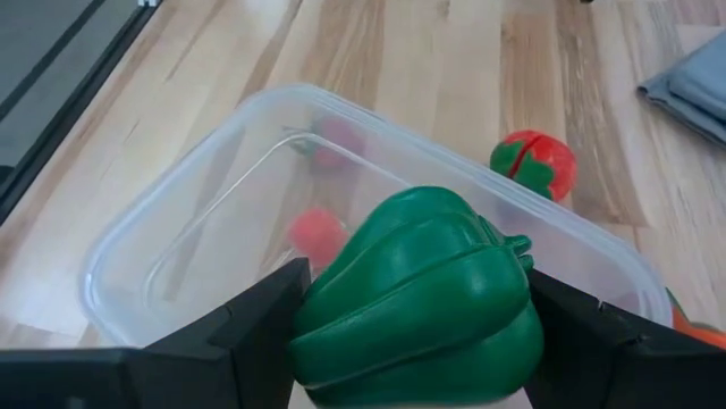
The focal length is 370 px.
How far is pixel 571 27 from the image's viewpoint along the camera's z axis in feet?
0.964

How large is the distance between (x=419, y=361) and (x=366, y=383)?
13mm

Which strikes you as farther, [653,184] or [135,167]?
[135,167]

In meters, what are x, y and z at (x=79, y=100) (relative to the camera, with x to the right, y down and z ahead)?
(-0.233, -0.087, 0.298)

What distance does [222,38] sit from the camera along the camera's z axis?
1.060 feet

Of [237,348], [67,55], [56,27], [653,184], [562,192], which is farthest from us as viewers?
[56,27]

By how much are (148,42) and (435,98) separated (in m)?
0.263

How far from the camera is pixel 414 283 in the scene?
7.1cm

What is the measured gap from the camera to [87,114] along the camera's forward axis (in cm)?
29.0

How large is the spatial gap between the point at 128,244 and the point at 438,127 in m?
0.195

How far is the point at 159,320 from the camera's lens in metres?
0.205

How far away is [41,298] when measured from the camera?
0.713 ft

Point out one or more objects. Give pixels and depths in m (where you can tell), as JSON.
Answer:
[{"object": "open tupperware", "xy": [171, 243]}, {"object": "dark green pepper", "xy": [422, 298], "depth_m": 0.069}]

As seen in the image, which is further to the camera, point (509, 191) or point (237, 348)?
point (509, 191)

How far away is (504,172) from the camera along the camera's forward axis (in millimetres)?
199

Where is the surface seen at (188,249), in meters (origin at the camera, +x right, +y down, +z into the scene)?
(-0.108, 0.026, 0.226)

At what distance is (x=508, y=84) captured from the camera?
0.885ft

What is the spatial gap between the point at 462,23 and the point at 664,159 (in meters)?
0.181
